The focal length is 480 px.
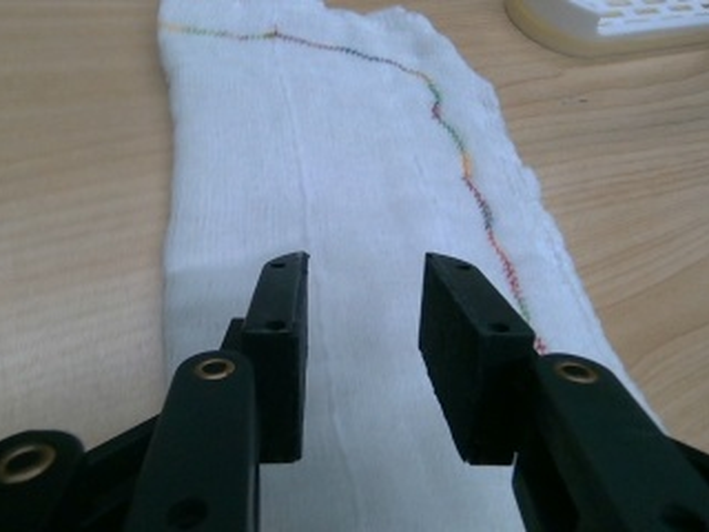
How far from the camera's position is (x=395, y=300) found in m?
0.15

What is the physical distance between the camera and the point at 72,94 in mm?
166

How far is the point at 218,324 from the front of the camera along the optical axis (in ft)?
0.43

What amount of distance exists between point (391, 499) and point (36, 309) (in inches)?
4.08

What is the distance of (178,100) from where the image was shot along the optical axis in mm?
175

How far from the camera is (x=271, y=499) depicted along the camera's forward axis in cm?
9.9

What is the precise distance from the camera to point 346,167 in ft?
0.59

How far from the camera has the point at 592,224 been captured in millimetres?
197

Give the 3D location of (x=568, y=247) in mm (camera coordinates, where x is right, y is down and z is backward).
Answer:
(80, -7, -186)

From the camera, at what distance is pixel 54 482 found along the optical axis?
0.05 m

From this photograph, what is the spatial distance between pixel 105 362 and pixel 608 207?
0.20 meters

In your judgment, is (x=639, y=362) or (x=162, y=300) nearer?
(x=162, y=300)

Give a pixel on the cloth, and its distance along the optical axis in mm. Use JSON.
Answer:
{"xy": [348, 176], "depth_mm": 177}

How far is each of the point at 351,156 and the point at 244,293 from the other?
0.07m

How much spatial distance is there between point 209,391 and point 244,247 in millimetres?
93

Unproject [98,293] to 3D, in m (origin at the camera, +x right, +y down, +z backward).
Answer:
(-0.073, 0.008, -0.130)

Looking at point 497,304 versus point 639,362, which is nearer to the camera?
point 497,304

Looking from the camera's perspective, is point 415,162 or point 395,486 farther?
point 415,162
